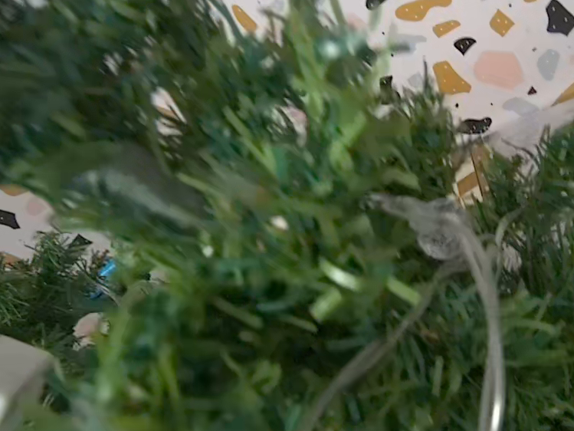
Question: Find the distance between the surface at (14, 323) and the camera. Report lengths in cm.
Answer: Its depth is about 45.2 centimeters.

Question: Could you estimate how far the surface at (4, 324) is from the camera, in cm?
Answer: The camera is 44.9 centimeters from the surface at (4, 324).

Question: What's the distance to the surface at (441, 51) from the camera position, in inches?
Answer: Approximately 23.7 inches.

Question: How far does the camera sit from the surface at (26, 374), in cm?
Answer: 22.7 centimeters or so.

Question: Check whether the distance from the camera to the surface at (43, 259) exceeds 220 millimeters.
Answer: yes

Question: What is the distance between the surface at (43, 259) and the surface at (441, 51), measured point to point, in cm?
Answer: roughly 44.0 centimeters

